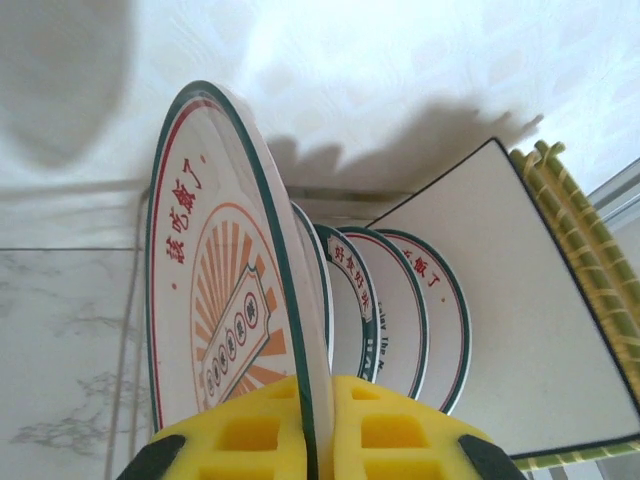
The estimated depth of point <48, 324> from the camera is 34.9 cm.
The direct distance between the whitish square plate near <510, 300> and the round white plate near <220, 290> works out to 20.4 cm.
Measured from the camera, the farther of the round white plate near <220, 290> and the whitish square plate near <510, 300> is the whitish square plate.
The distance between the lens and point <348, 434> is 6.4 cm.
